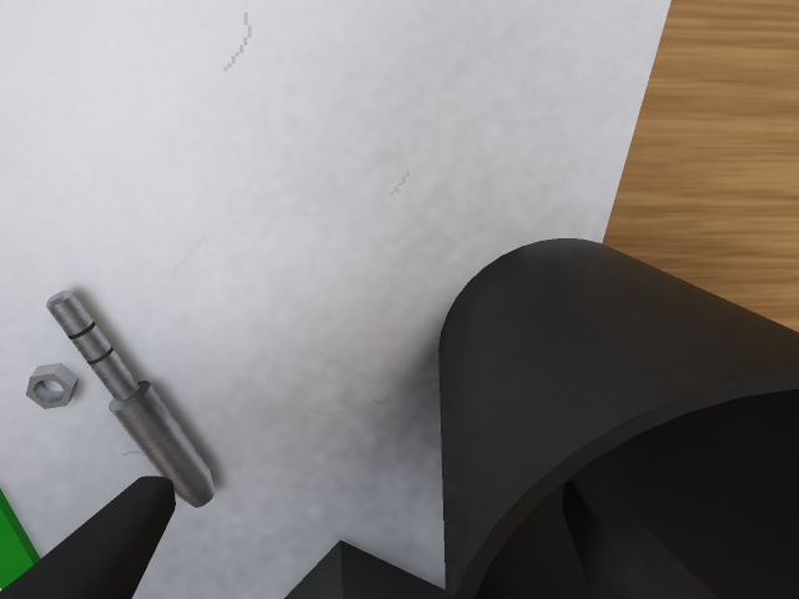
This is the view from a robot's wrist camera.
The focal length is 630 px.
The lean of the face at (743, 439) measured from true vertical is 10 deg.
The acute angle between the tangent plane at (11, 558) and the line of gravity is 90 deg.
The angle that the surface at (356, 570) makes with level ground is 90 deg.
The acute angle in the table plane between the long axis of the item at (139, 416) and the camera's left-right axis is 69 deg.
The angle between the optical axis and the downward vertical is 27 deg.
